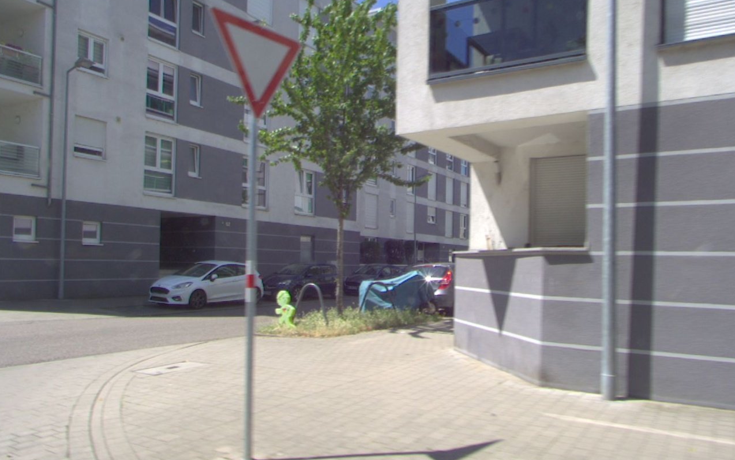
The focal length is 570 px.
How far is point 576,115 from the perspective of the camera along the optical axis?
21.3 feet

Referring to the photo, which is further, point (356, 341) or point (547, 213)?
point (356, 341)

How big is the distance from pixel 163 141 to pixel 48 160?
14.9ft

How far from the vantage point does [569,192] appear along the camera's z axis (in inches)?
351

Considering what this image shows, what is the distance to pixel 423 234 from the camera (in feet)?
149

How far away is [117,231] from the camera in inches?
812

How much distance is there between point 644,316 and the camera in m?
5.81

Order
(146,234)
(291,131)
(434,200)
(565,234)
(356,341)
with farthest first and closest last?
(434,200), (146,234), (291,131), (356,341), (565,234)

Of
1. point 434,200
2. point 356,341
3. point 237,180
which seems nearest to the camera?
point 356,341

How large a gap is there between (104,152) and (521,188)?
16.3 meters

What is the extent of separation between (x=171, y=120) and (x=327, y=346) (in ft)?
52.7

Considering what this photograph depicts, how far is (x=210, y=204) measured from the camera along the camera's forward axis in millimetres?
24169

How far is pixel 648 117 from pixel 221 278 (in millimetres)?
15260

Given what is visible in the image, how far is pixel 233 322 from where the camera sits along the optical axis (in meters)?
14.0

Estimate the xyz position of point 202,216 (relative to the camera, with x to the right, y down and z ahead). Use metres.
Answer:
(-7.08, -0.56, 24.91)

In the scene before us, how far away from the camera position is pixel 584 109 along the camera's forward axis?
6269mm

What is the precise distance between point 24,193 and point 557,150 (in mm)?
16406

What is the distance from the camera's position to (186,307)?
1791cm

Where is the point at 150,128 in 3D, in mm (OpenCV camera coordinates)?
(-8124, -3648, 21844)

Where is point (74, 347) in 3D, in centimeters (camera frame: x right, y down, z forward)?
(-487, 189, 964)

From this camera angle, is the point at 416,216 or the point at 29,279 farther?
the point at 416,216

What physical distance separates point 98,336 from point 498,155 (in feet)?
26.5
